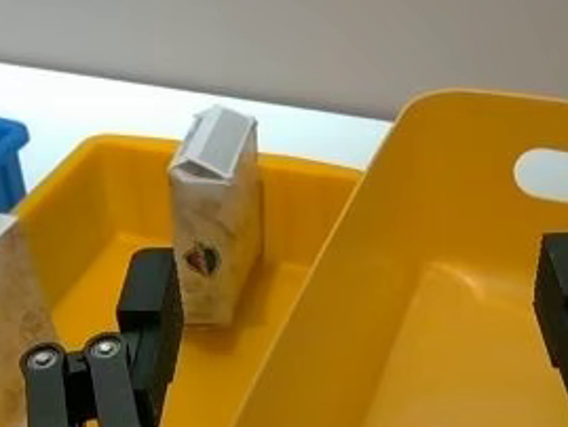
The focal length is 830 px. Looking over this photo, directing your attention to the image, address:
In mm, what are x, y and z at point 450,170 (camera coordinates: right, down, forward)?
(93, -24, 459)

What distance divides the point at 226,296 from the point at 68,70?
0.37 m

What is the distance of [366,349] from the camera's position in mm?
411

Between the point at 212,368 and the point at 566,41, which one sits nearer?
the point at 212,368

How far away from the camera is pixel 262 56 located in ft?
2.18

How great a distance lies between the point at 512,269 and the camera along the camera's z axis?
1.565ft

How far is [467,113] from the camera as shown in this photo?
44.0 cm

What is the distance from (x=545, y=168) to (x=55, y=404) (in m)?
0.50

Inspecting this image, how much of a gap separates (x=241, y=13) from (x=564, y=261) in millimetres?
514

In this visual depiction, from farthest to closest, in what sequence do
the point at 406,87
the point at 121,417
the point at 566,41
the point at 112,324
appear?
1. the point at 406,87
2. the point at 566,41
3. the point at 112,324
4. the point at 121,417

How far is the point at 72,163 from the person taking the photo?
0.49 metres

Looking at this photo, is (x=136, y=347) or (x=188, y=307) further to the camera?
(x=188, y=307)

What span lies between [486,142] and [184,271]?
17.6cm

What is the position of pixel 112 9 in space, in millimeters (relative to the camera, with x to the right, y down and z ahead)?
(-141, -169, 687)

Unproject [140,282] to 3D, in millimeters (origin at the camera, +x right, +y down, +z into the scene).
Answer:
(-29, 14, 172)

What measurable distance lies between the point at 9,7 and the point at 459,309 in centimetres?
48.3

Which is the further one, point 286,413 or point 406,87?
point 406,87

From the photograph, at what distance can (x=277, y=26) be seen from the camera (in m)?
0.64

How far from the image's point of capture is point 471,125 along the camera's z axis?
443 millimetres

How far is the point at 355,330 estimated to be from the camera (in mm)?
390

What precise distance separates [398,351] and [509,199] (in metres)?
0.11

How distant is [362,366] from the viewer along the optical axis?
15.94 inches

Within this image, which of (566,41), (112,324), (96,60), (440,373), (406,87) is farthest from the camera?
(96,60)
